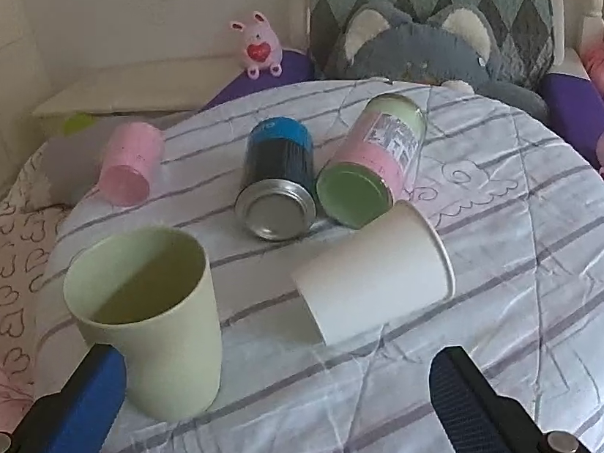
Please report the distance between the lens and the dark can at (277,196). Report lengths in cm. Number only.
35.4
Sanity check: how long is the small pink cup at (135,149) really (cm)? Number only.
9.3
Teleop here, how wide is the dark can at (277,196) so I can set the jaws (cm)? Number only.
5.9
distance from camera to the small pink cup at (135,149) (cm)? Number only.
44.6
